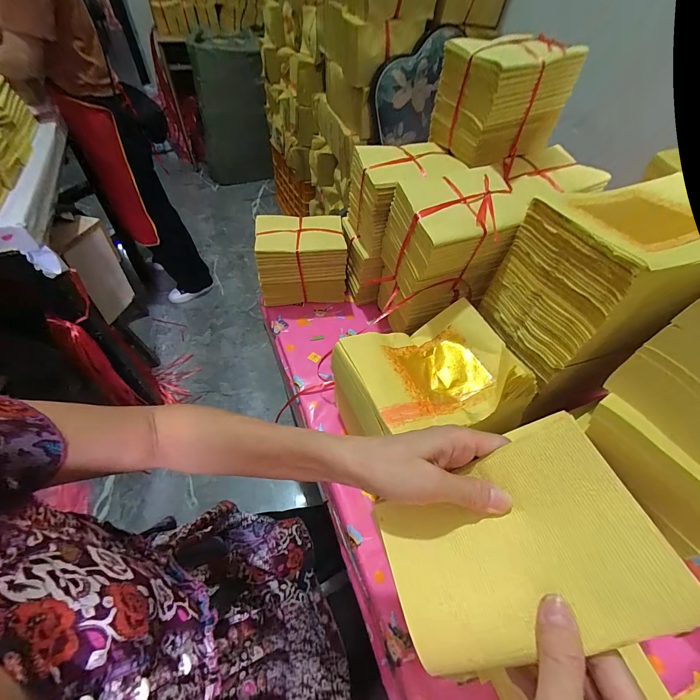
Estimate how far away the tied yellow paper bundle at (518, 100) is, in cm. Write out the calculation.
Endpoints: (435, 94), (570, 94)
Physical size ≈ 20.7 cm
Apparent size = 570 - 435 = 135 px
Focal length ≈ 330 px
Distance = focal length × physical size / apparent size = 330 × 20.7 / 135 = 50.6 cm
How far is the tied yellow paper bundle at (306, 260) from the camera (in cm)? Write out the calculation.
Endpoints: (254, 258), (347, 258)
Physical size ≈ 18.2 cm
Apparent size = 347 - 254 = 93 px
Distance = focal length × physical size / apparent size = 330 × 18.2 / 93 = 64.6 cm
